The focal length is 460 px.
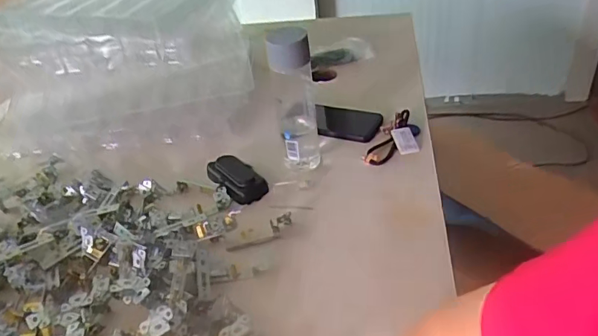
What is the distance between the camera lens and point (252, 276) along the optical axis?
523mm

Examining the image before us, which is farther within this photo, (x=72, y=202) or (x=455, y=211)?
(x=455, y=211)

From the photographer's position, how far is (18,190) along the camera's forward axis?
69.7 cm

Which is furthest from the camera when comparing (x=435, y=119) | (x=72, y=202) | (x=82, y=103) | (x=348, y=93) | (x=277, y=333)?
(x=435, y=119)

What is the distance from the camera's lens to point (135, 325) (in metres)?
0.522

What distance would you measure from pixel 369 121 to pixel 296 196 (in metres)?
0.246

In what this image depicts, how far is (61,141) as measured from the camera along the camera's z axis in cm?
79.6

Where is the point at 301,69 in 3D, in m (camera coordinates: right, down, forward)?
(0.004, -0.128, 0.600)

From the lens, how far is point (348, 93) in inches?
41.31

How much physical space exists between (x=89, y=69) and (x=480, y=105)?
87.79 inches

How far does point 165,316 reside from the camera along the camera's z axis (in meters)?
0.432

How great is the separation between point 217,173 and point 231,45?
250mm

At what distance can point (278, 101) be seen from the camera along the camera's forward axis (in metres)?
0.608

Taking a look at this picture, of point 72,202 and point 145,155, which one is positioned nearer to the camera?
point 72,202

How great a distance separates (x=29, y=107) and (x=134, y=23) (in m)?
0.264

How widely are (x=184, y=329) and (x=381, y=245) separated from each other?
0.854ft

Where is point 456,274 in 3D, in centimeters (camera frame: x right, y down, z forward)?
(32.3, 21.8, 93.9)

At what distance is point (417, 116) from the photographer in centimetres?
76.9

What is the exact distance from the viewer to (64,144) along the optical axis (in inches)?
31.33

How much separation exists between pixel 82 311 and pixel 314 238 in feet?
0.896

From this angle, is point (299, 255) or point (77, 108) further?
point (77, 108)

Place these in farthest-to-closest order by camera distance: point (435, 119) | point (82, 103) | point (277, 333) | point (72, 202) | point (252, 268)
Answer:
1. point (435, 119)
2. point (82, 103)
3. point (72, 202)
4. point (252, 268)
5. point (277, 333)

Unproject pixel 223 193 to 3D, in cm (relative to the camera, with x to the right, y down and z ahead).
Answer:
(-10.4, 3.5, 63.0)
